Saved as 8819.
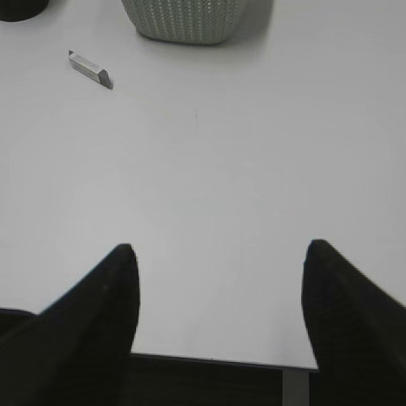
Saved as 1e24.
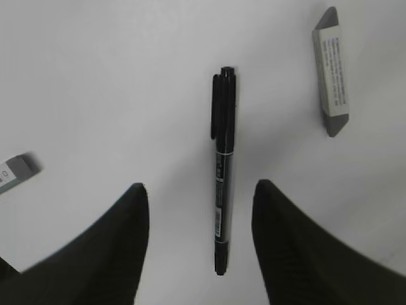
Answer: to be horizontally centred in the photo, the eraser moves left.
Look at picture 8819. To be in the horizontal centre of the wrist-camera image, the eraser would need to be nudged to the right.
